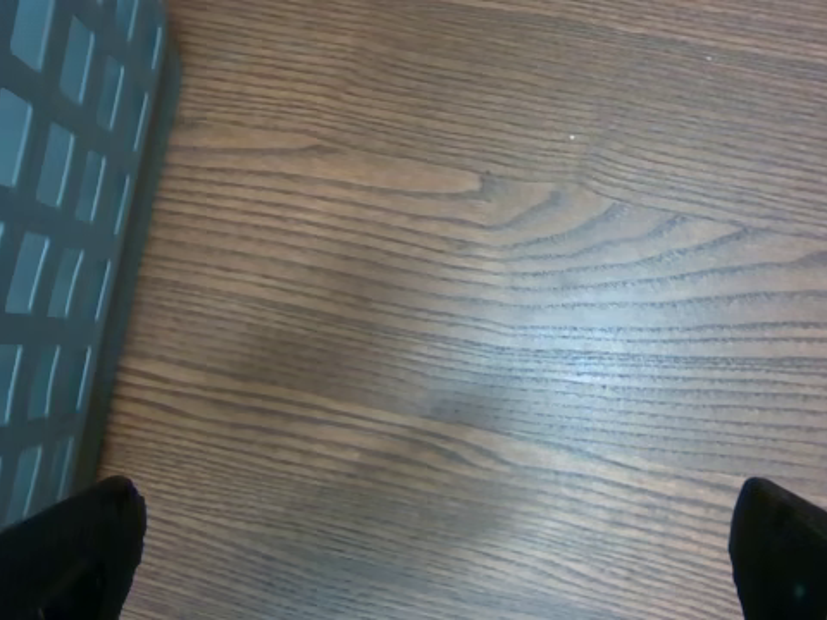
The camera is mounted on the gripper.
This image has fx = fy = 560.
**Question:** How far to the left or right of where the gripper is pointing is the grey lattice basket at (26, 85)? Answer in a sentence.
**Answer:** The arm's lateral step to align the jaws with the grey lattice basket is 11.8 centimetres to the left.

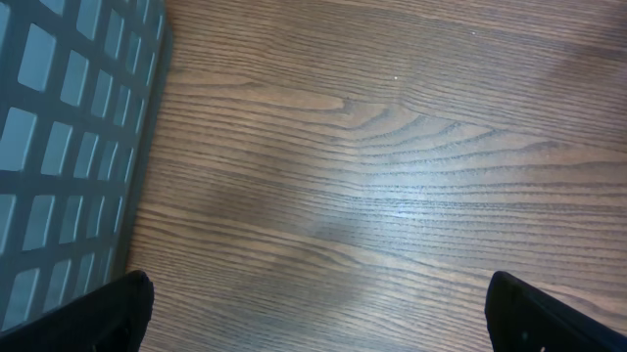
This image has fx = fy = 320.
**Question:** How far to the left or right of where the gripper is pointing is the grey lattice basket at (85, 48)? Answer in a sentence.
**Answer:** The arm's lateral step to align the jaws with the grey lattice basket is 11.8 centimetres to the left.

